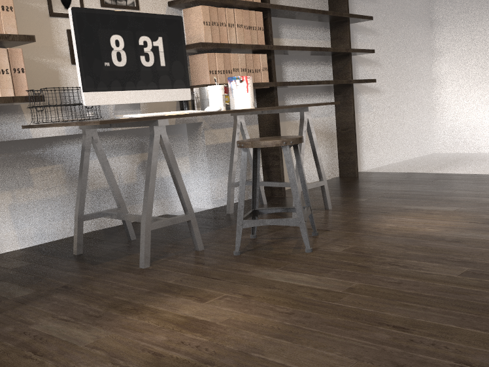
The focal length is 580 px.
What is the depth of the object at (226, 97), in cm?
339.3
